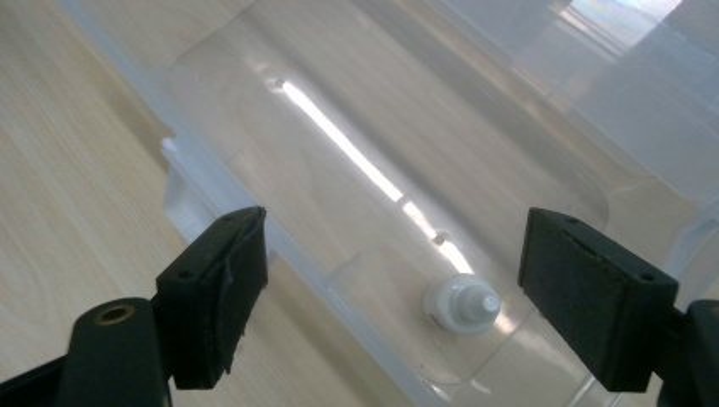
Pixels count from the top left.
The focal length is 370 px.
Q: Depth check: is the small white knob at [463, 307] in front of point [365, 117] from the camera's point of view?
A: yes
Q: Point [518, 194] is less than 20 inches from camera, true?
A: yes
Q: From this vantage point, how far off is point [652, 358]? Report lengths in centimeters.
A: 6.8 centimeters
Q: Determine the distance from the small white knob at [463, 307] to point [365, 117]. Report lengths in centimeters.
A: 15.3 centimeters
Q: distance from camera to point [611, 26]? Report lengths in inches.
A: 11.2 inches
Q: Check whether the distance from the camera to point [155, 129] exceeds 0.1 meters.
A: yes
